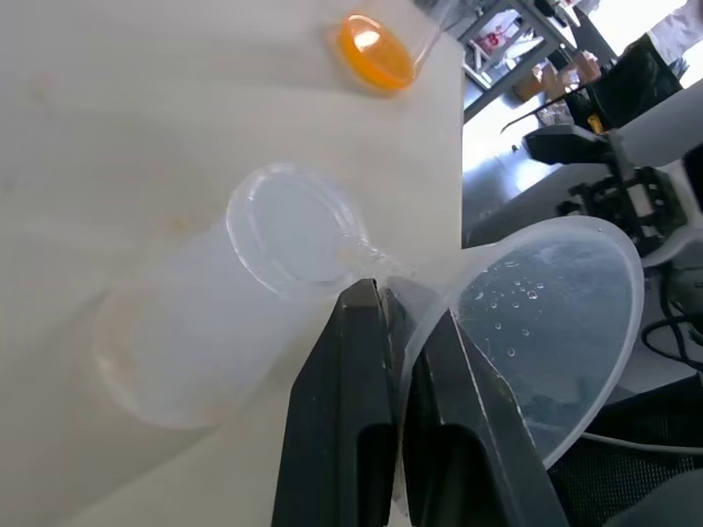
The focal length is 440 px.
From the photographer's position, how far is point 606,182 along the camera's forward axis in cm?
29.7

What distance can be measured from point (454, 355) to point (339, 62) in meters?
0.382

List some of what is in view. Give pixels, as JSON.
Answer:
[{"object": "funnel", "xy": [549, 328]}]

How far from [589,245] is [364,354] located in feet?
0.195

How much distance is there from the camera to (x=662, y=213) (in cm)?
27.7

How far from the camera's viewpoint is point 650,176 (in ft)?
0.923

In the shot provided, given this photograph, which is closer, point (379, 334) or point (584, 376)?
point (379, 334)

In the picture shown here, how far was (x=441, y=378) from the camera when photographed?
63 mm

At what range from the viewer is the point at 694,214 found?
27.1 cm

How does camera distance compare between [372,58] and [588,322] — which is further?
[372,58]

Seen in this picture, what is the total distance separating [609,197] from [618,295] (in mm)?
229

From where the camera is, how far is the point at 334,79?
374 millimetres

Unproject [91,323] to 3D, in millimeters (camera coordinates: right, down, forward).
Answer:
(-104, 24, 171)

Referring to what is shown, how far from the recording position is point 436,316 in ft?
0.221

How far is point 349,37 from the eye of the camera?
0.407m

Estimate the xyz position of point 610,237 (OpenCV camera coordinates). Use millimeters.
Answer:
(55, -6, 91)

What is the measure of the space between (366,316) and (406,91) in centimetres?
41.5
